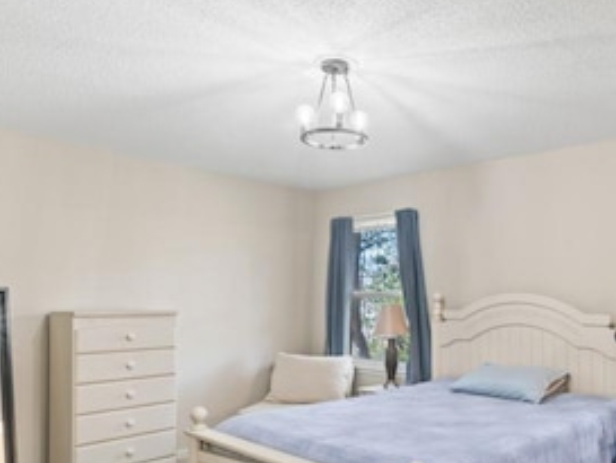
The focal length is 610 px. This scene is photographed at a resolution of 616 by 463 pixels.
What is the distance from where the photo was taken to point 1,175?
4.35m

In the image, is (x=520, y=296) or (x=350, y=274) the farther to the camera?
(x=350, y=274)

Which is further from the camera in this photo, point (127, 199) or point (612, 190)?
point (127, 199)

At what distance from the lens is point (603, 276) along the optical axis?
368 cm

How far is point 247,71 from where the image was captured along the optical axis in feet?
9.83

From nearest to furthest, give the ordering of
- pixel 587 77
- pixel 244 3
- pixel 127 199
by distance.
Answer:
pixel 244 3, pixel 587 77, pixel 127 199

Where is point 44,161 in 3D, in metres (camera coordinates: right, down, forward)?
(-1.69, -0.43, 4.52)

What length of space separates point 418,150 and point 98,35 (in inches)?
86.7

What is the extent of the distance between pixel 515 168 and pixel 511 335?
3.96ft

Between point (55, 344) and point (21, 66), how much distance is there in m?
1.98

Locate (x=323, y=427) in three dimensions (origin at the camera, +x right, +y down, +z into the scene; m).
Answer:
(0.09, 0.94, 2.86)

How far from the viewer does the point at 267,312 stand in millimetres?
5613

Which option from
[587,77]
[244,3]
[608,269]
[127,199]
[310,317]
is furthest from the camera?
[310,317]

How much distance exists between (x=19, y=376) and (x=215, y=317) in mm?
1474

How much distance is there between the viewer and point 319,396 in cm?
487

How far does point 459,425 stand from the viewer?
9.35 feet

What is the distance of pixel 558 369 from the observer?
3748 mm

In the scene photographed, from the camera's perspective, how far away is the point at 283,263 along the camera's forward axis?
5741 millimetres

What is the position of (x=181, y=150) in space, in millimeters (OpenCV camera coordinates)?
(-835, -548, 4613)

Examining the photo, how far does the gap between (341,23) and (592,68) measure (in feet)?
3.85

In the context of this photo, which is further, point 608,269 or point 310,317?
point 310,317

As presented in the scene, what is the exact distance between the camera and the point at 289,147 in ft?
14.3

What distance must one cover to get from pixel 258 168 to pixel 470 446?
3125mm
